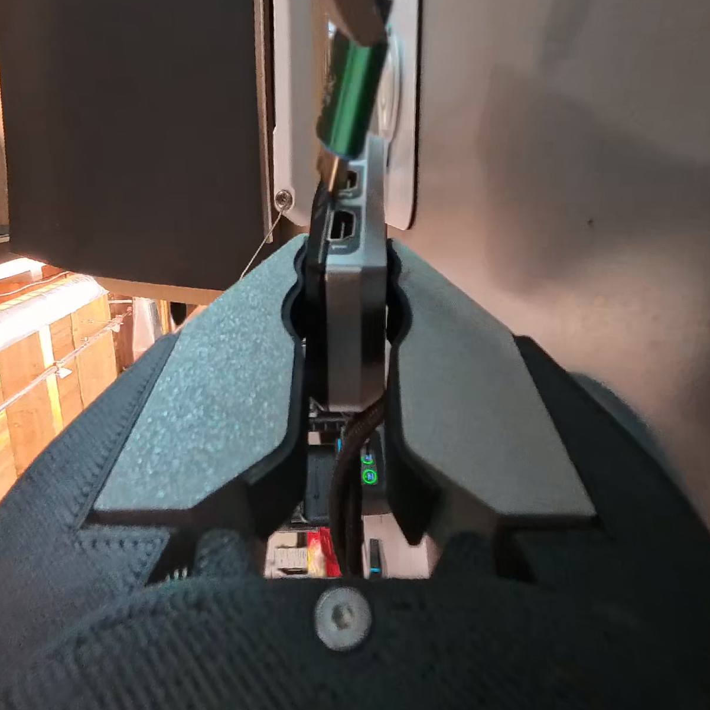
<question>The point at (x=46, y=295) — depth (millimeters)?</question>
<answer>3294 millimeters</answer>
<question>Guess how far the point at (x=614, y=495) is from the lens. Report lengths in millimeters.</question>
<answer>70 millimeters</answer>
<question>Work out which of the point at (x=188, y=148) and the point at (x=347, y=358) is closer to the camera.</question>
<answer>the point at (x=347, y=358)</answer>
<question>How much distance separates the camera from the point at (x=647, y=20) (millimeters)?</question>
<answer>100 millimeters</answer>
